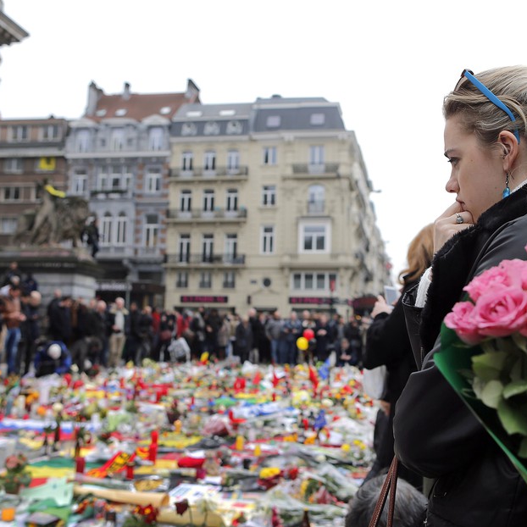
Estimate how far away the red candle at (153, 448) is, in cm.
603.5
